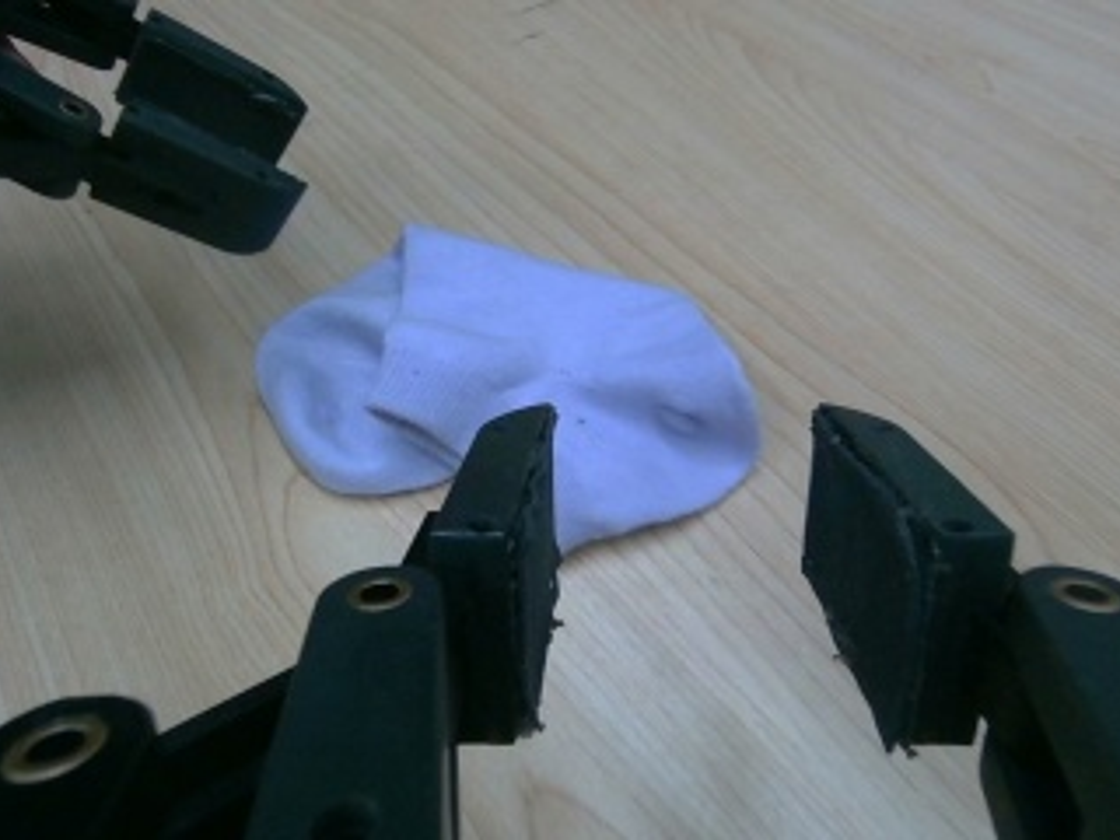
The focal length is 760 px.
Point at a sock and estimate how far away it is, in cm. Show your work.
Pixel: (579, 376)
Edge pixels: (266, 330), (754, 457)
Apparent span = √((754 - 266)² + (457 - 330)²) = 504 px
Actual span ≈ 14.2 cm
Distance from the camera = focal length × actual span / apparent span = 760 × 14.2 / 504 = 21.4 cm
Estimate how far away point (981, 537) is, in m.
0.069
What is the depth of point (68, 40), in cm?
17.6
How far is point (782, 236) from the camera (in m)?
0.243
